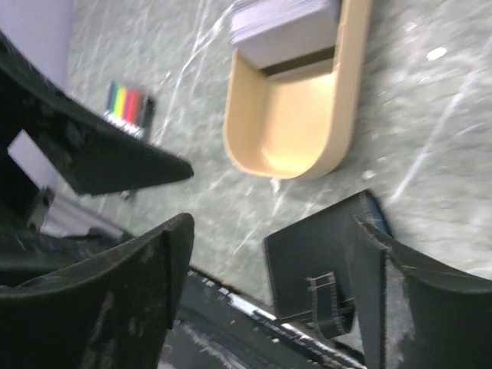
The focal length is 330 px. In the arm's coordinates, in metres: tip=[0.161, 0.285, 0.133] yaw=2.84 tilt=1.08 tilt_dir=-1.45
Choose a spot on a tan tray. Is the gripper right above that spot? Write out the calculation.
Tan tray: pixel (290, 113)
Where the gripper would land: (376, 216)
Error right in the picture ~ -0.075 m
Error up in the picture ~ 0.089 m
Picture right, in the arm's axes = (cos(yaw), sin(yaw)) = (cos(2.84), sin(2.84)) = (-0.955, 0.297)
Picture up, in the arm's axes = (-sin(yaw), cos(yaw)) = (-0.297, -0.955)
Move = error right * picture right + error up * picture up = -0.075 * (-0.955, 0.297) + 0.089 * (-0.297, -0.955) = (0.045, -0.107) m
Goal = tip + move = (0.161, 0.285) + (0.045, -0.107) = (0.206, 0.178) m
Distance to move = sqrt(0.045**2 + (-0.107)**2) = 0.116 m
Lined up (within 0.02 m)? 0.116 >= 0.02, so no
